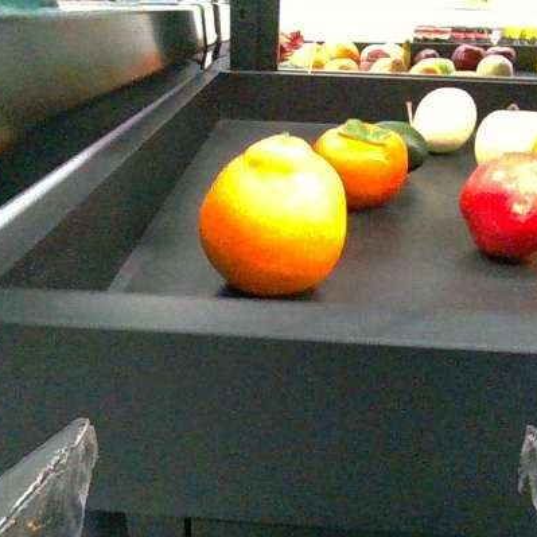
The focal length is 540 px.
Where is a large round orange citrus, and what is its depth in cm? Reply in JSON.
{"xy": [275, 216], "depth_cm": 28.0}
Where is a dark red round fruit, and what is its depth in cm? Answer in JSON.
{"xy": [518, 203], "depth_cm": 35.0}
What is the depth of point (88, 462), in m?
0.096
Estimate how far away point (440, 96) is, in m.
0.629
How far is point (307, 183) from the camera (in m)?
0.288
